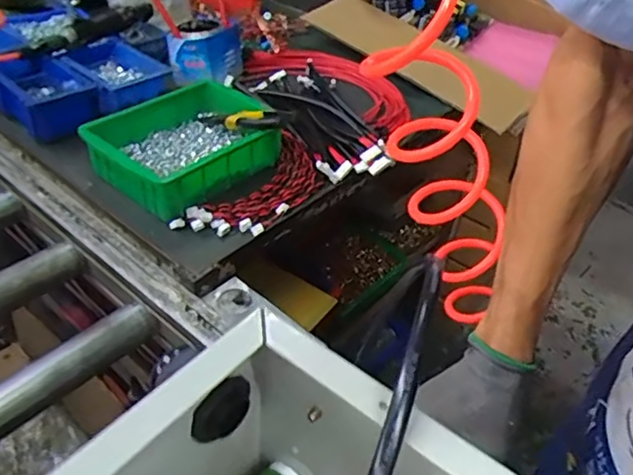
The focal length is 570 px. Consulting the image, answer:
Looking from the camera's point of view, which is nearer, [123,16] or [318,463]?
[318,463]

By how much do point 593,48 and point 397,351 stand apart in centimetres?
117.7

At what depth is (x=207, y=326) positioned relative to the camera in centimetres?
63.5

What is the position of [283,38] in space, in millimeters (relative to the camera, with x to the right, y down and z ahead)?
(-69, -413, 1188)

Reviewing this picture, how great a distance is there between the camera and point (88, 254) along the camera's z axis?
28.55 inches

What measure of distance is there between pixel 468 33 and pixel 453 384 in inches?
40.90

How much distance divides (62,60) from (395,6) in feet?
2.45

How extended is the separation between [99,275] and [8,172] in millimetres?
221

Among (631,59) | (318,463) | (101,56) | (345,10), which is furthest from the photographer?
(345,10)

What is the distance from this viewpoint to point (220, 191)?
79.8 centimetres

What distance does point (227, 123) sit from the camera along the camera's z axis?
2.730 ft

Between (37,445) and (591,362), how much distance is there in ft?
4.59

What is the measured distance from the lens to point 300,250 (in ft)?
3.66

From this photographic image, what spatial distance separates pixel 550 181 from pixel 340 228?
0.79 m

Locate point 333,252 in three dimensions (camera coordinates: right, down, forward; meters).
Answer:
(0.035, 0.032, 1.203)

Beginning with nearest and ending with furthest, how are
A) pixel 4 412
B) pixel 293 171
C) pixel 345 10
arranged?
pixel 4 412
pixel 293 171
pixel 345 10

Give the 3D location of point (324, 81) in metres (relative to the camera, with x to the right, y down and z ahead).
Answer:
(0.014, -0.280, 1.029)

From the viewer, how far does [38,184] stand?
78.7 cm

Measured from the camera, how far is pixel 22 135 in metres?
0.83

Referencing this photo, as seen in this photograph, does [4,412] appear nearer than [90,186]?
Yes

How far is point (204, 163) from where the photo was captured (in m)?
0.72

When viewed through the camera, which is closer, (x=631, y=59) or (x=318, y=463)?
(x=318, y=463)

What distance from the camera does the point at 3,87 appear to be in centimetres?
83.7
